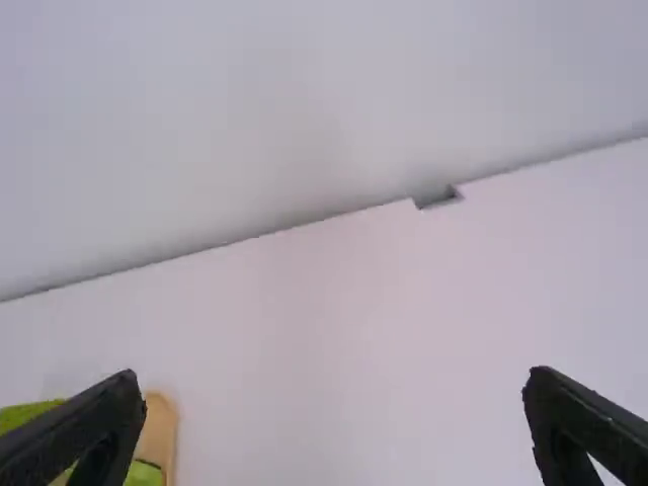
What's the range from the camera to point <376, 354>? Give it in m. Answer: 0.411 m
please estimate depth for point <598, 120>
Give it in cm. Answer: 55.6 cm
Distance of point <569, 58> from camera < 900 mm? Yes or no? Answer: yes
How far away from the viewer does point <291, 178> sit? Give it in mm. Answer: 526 mm
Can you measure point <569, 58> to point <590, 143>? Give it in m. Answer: 0.163 m
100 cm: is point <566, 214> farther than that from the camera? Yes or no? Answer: no
